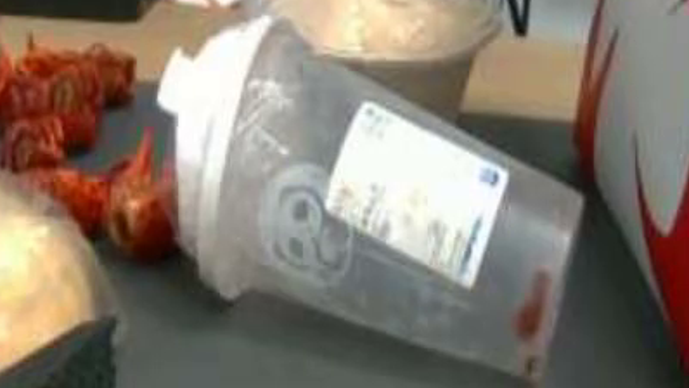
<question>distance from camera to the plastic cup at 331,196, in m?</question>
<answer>About 0.312 metres.</answer>
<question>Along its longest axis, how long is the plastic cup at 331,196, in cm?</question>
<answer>About 15.4 centimetres.</answer>
